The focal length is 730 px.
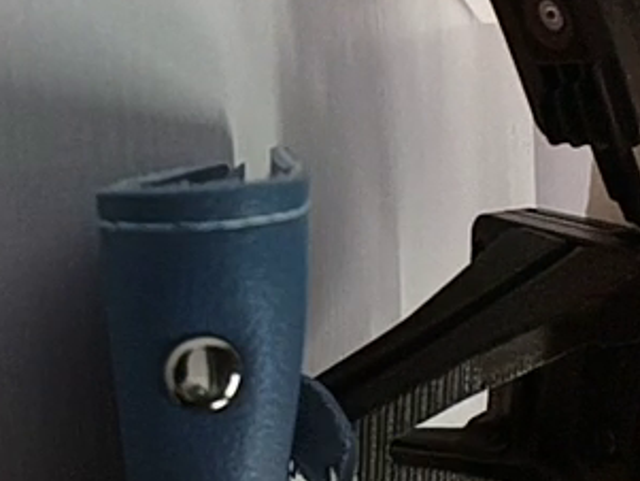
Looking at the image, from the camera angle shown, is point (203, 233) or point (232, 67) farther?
point (232, 67)

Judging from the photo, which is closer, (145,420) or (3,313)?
(145,420)

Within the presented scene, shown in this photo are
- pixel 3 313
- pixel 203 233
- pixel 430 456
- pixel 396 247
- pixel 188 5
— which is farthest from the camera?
pixel 396 247

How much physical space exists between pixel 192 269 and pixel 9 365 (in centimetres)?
4.1

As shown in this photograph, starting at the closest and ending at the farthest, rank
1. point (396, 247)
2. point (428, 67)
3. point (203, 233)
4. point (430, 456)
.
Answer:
point (203, 233), point (430, 456), point (396, 247), point (428, 67)

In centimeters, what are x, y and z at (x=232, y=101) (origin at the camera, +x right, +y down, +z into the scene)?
(-1.7, -2.7, 13.8)

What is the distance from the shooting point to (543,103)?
16.6 cm

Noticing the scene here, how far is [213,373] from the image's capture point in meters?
0.06

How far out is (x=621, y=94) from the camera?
0.15 m

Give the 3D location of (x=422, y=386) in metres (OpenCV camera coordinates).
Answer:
(0.020, 0.029, 0.142)

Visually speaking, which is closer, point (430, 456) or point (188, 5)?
point (188, 5)

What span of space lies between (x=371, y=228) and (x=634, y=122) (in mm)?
90

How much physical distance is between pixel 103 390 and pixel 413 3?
0.678 feet

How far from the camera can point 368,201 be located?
213mm

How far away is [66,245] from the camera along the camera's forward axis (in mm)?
96

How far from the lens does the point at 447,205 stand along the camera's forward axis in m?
0.31

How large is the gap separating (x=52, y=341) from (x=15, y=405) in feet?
0.04

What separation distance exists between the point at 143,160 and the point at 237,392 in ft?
0.19

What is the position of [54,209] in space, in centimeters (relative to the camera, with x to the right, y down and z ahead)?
(-3.6, -0.4, 9.3)

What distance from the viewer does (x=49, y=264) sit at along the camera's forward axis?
0.09 meters

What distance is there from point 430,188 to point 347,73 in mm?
95

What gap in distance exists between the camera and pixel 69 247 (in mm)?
96

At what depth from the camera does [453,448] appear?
0.15 meters
